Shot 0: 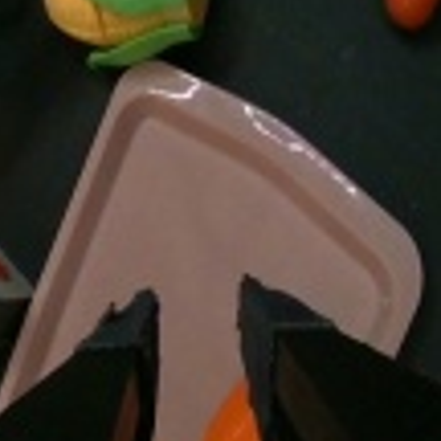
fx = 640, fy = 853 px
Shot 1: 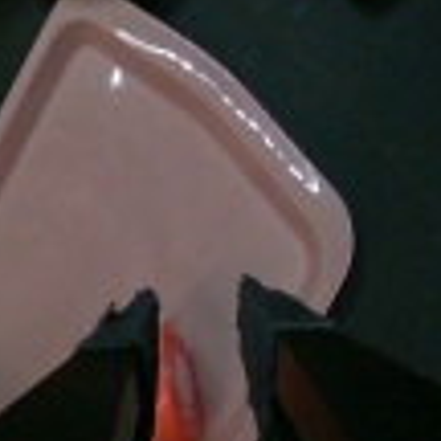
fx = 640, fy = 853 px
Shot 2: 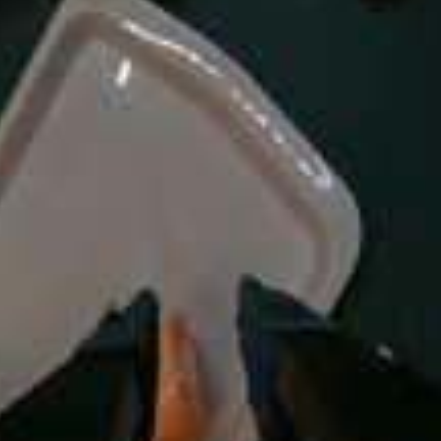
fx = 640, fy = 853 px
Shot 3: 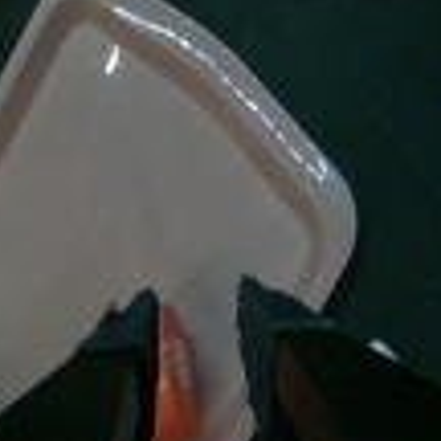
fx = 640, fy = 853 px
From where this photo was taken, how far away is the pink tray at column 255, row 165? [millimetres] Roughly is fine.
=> Estimated at 258 mm.
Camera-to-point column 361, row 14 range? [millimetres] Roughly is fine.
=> Roughly 254 mm from the viewpoint.
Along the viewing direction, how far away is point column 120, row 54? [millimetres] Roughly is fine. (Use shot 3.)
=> I'd say 277 mm.
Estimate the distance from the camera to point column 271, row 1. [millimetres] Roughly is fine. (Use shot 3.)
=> Approximately 263 mm.
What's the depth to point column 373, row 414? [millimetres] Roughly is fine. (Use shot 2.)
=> The depth is 89 mm.
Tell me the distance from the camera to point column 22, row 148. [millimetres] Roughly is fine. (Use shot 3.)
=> The depth is 285 mm.
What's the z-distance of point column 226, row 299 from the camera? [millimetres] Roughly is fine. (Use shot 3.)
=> Around 257 mm.
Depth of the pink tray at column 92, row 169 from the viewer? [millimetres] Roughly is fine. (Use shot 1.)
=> I'd estimate 284 mm.
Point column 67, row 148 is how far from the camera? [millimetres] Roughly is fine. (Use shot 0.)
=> 327 mm.
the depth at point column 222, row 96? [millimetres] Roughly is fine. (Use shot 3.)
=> About 257 mm.
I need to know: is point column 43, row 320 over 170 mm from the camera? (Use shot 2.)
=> yep
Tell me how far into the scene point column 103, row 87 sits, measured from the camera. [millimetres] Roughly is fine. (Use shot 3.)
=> 277 mm from the camera.
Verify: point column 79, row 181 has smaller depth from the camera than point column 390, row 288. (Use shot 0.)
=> nope
